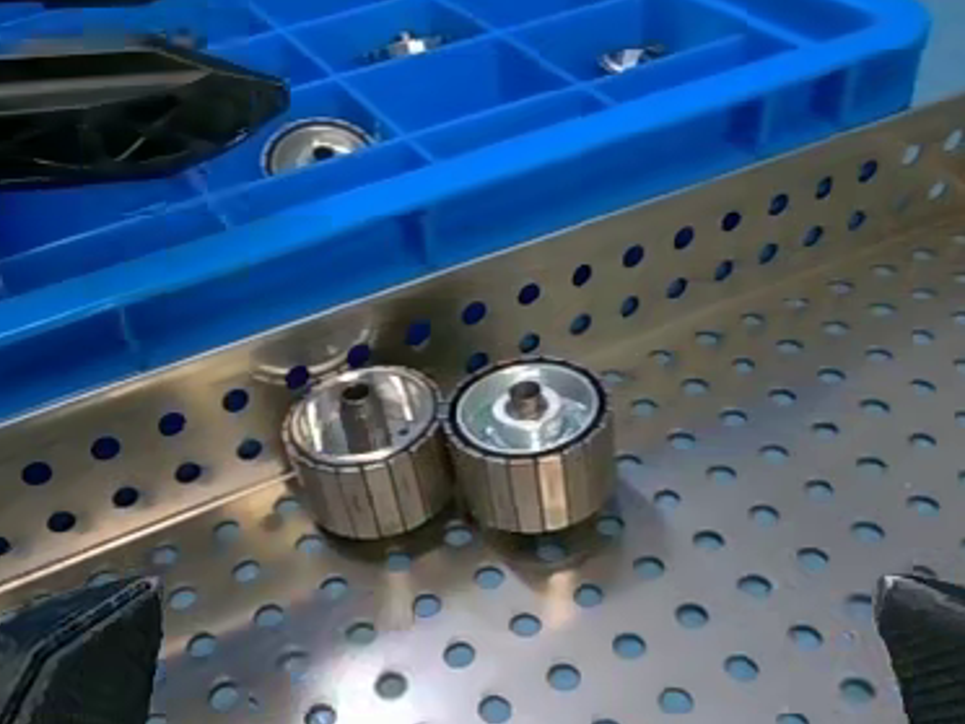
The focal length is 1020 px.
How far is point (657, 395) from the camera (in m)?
0.26
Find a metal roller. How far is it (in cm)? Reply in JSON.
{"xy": [527, 426], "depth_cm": 21.4}
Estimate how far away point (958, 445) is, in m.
0.23
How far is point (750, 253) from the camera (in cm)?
27.3
